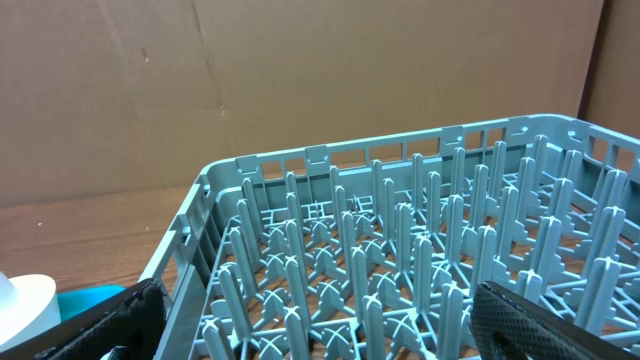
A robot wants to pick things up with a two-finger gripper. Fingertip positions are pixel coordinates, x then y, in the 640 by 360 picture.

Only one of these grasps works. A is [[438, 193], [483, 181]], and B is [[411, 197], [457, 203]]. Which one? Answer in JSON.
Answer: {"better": "B", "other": "finger_hits_object"}

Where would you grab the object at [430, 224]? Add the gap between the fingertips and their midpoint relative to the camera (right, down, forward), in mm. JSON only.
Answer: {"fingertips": [[409, 198], [460, 199]], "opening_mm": 57, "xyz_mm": [137, 24, 380]}

